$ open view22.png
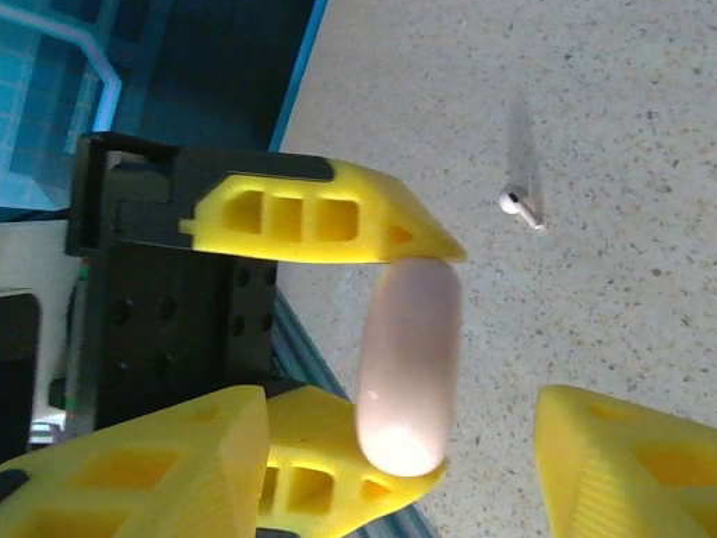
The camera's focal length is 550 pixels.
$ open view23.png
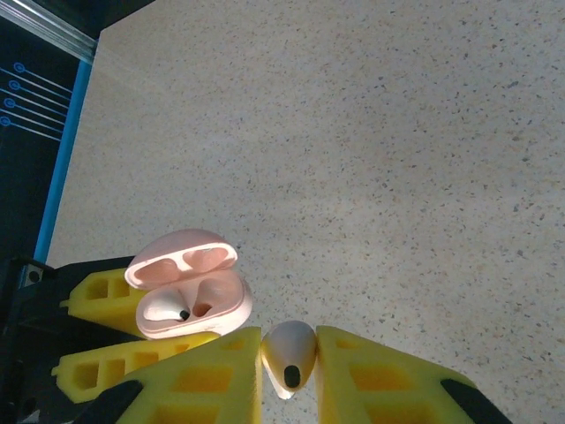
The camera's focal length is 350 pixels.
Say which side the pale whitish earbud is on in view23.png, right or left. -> left
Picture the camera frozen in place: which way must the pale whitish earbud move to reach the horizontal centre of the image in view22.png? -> left
